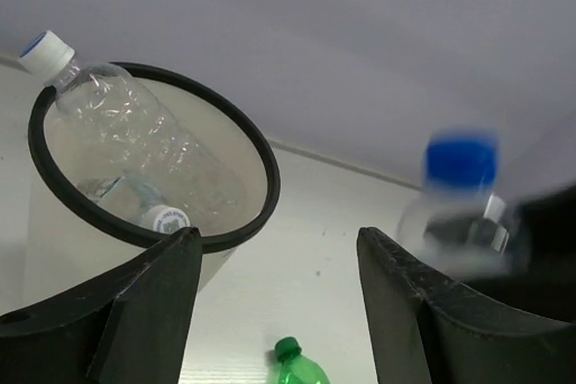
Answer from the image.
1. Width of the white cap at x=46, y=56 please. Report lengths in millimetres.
30 mm
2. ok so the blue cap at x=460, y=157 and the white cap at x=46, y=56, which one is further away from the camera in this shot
the white cap
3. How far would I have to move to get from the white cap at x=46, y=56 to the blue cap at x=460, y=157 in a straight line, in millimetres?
269 mm
